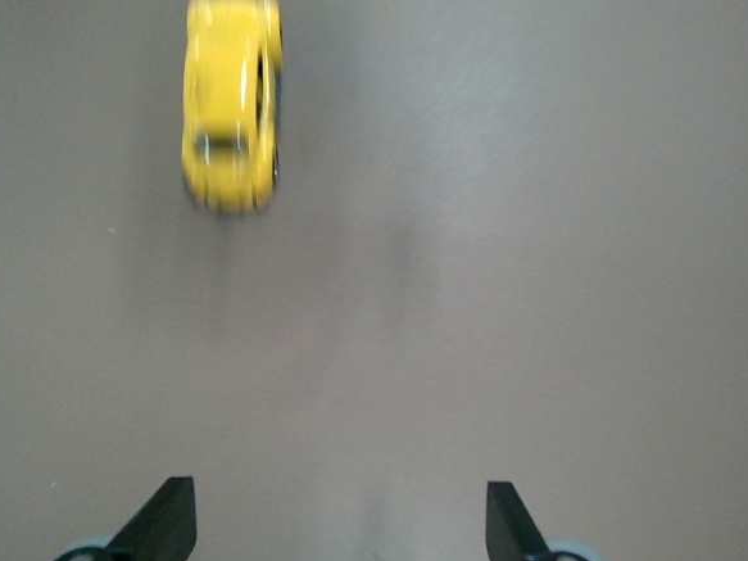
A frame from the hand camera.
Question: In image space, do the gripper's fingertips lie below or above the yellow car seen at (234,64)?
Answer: The gripper's fingertips appear below the yellow car seen at (234,64) in the picture.

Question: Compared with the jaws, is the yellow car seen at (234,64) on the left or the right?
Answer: Pretty sure it's left.

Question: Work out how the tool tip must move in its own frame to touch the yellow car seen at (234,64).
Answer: Move the gripper 4.9 cm to the left, 15.7 cm up and 6.4 cm forward.

